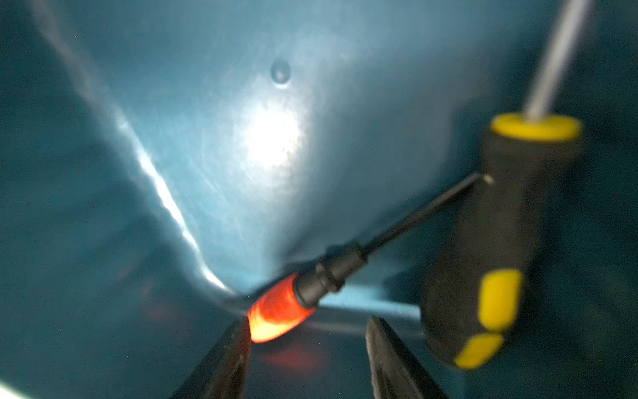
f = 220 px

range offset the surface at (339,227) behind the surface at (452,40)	1.5 inches.
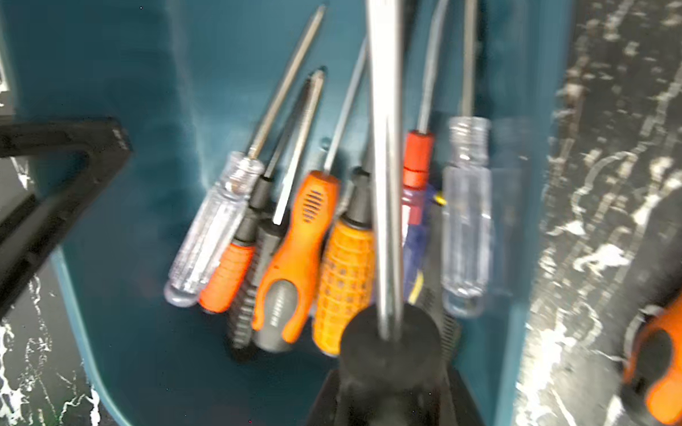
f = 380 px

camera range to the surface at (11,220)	5.0 inches.
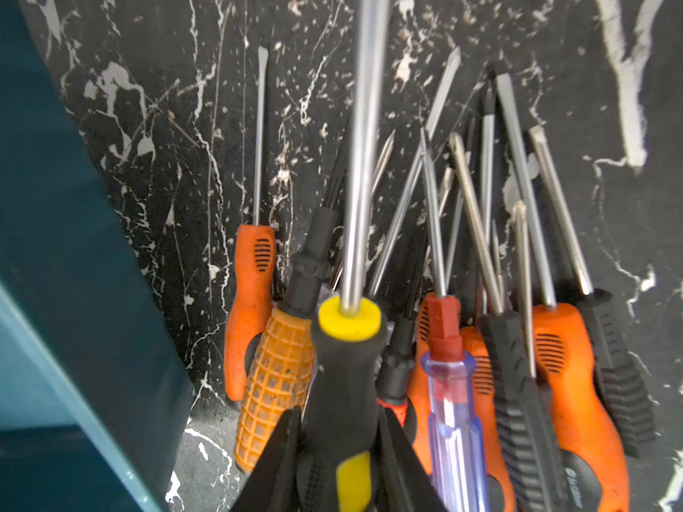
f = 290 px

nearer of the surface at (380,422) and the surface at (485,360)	The surface at (380,422).
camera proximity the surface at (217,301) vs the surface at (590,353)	The surface at (590,353).
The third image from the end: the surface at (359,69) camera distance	2.8 inches.
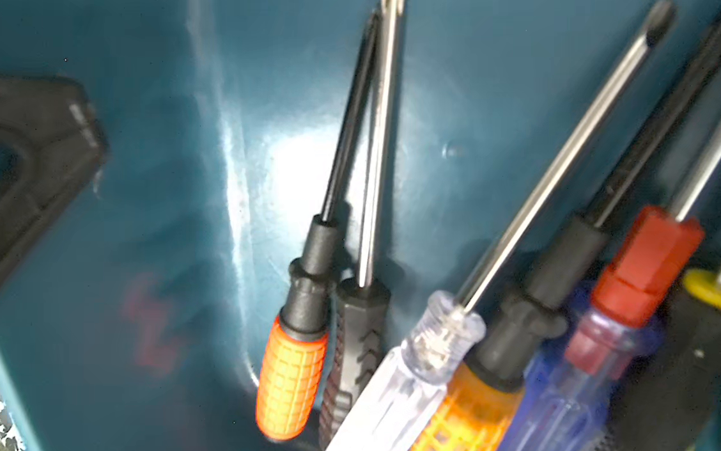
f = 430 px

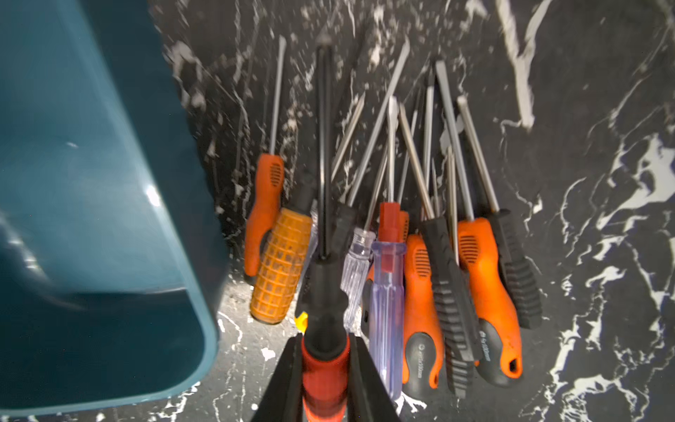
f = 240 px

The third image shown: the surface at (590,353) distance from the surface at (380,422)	4.0 inches.
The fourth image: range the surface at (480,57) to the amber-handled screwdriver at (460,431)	3.3 inches.
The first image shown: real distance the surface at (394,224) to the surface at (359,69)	2.2 inches.
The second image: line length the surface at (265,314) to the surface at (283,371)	1.4 inches.
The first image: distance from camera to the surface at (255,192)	4.0 inches.
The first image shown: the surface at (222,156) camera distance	3.8 inches.
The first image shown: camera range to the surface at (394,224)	3.7 inches.
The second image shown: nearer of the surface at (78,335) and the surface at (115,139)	The surface at (115,139).
